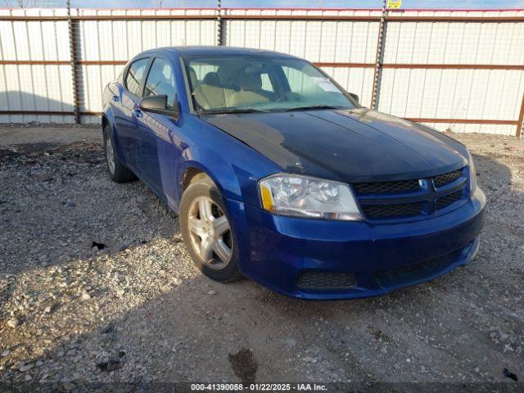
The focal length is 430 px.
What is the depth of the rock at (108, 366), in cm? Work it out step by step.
Edges: (97, 367), (120, 360)
Physical span ≈ 12.4 cm
Span in the image = √((120 − 97)² + (367 − 360)²) = 24 px
Depth = focal length × physical span / span in the image = 430 × 12.4 / 24 = 222.2 cm
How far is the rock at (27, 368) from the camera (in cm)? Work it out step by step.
Edges: (18, 369), (34, 365)
Physical span ≈ 8.2 cm
Span in the image = √((34 − 18)² + (369 − 365)²) = 16 px
Depth = focal length × physical span / span in the image = 430 × 8.2 / 16 = 220.4 cm
